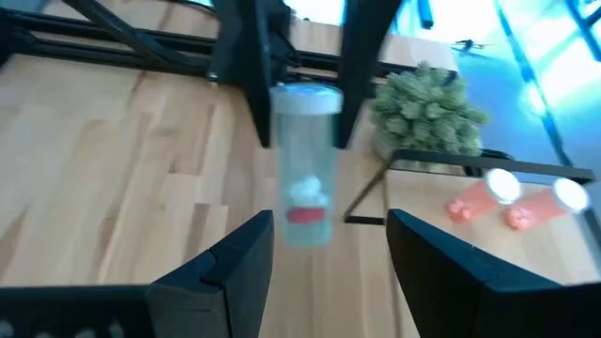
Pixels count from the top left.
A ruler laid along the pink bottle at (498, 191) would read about 6.6 centimetres.
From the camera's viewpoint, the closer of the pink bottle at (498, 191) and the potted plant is the pink bottle.
